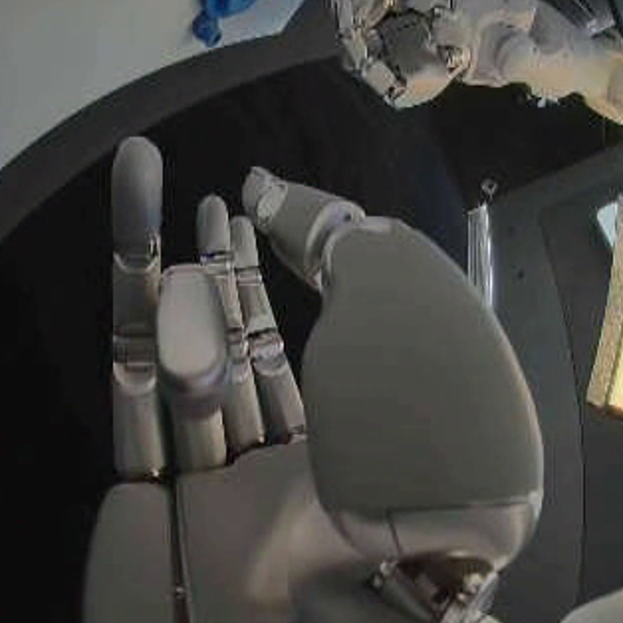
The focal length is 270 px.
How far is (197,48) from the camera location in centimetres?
18.6

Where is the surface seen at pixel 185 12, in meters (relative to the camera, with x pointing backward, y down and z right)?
(-0.134, -0.176, -0.096)

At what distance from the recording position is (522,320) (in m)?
1.783

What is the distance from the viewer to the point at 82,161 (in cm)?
18.2

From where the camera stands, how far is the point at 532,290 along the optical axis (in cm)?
182.2

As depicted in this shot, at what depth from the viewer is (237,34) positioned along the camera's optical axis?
21.2 centimetres

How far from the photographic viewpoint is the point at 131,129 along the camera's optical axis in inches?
8.66

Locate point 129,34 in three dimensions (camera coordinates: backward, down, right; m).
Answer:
(-0.112, -0.143, -0.122)

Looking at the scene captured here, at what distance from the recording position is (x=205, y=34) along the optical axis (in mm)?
156

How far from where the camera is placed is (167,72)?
199 millimetres

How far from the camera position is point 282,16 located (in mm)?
237

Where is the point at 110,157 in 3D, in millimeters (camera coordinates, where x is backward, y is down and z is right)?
(-208, -121, -208)
